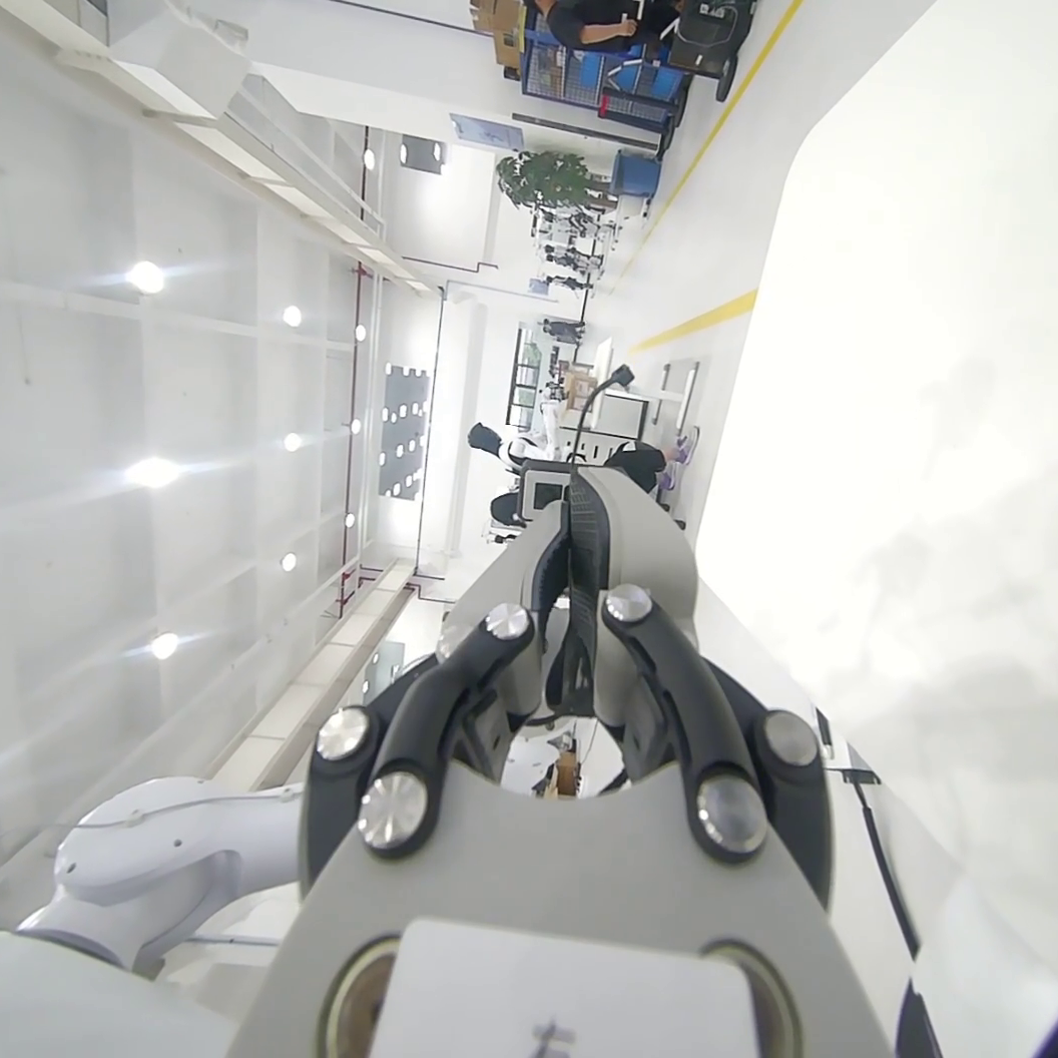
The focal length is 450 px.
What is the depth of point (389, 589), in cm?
695.7
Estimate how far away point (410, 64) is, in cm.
376.8
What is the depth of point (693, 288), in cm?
305.2
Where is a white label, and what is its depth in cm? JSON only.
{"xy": [466, 990], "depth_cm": 4.5}
